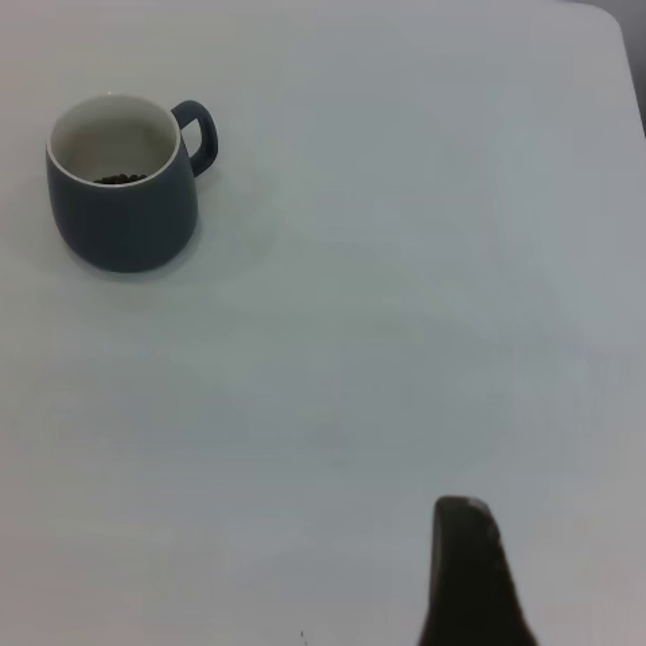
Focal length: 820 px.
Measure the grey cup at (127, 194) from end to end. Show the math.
Actual size ≈ 11.0 cm
Edges: (121, 272), (136, 97)
Size in pixels = sqrt((136 - 121)^2 + (272 - 97)^2) = 176 px
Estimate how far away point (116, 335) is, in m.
0.512
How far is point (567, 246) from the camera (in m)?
0.563
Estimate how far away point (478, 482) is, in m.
0.475
